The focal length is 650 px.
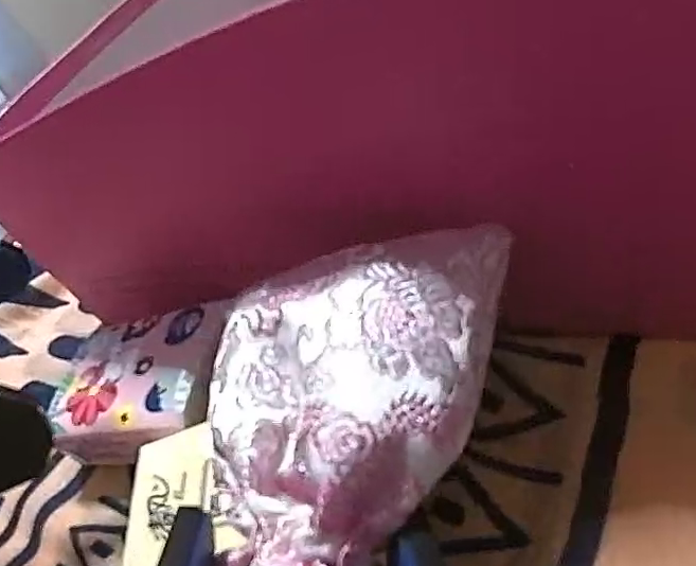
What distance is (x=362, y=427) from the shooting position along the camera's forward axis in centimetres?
11.0

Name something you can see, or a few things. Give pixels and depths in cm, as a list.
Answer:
- pink brocade drawstring pouch (353, 375): 11.9 cm
- magenta box (427, 142): 13.8 cm

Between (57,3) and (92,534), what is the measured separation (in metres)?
2.74

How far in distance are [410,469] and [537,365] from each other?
0.222ft

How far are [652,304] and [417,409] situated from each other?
0.236 feet

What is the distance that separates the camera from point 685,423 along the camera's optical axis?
13.4 centimetres

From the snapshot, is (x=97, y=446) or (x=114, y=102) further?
(x=97, y=446)

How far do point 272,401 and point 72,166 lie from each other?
12.3 cm

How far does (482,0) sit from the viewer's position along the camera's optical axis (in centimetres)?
10.7

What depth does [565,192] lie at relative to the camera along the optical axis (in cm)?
13.3

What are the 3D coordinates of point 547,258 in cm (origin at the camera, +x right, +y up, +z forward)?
(4.7, 0.7, 14.9)

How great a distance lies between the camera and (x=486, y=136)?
0.427 ft

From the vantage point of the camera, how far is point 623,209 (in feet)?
0.42

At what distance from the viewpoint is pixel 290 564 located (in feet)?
0.34

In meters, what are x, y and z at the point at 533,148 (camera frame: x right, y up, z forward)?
(0.038, 0.028, 0.128)

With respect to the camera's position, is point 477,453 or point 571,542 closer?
point 571,542

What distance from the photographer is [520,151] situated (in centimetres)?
13.0

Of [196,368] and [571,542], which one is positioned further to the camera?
[196,368]
